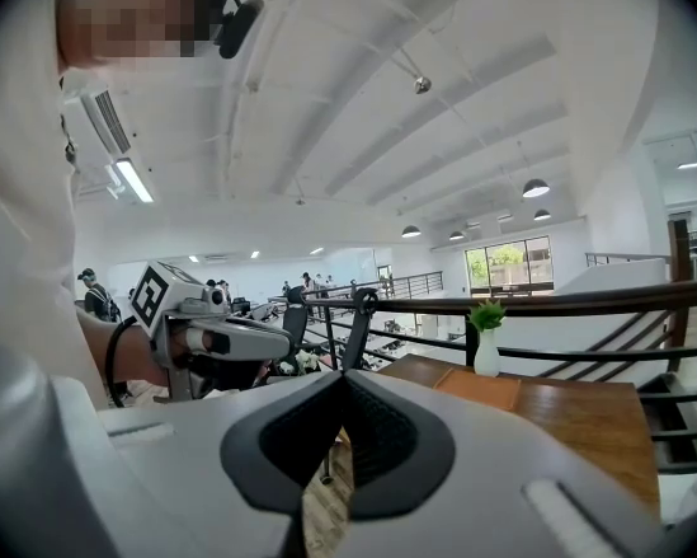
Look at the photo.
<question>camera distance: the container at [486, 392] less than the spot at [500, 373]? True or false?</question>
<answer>True.</answer>
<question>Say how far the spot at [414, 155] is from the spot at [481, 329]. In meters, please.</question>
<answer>Straight-line distance, the spot at [414, 155] to the spot at [481, 329]: 4.56 metres.</answer>
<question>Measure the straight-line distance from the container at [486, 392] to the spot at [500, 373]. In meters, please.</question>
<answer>Taking depth into account, the container at [486, 392] and the spot at [500, 373] are 0.25 metres apart.</answer>
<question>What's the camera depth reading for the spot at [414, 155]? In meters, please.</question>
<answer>The scene depth at the spot at [414, 155] is 3.89 metres.</answer>
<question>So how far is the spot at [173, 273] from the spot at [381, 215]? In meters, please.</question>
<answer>The segment joining the spot at [173, 273] and the spot at [381, 215] has a length of 6.45 metres.</answer>
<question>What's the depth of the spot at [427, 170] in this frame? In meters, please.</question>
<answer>From the lens, the spot at [427, 170] is about 4.34 metres away.</answer>
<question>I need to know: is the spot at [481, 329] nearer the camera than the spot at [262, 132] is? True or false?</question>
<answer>True.</answer>
